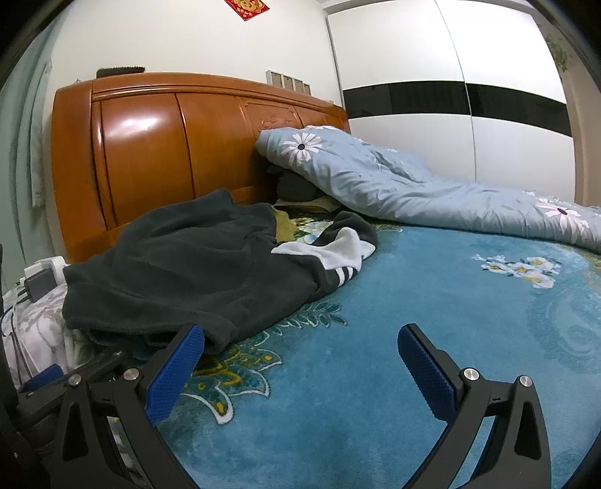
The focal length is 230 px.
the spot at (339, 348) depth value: 22 cm.
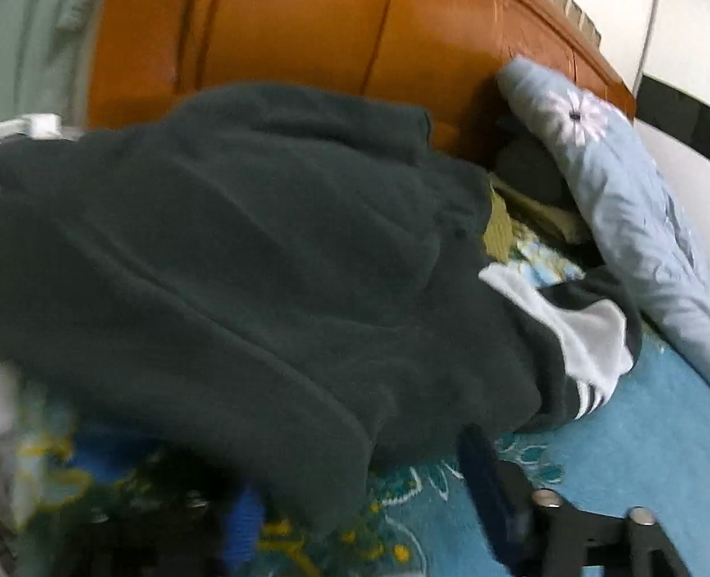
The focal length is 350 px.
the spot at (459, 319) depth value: 21 cm.
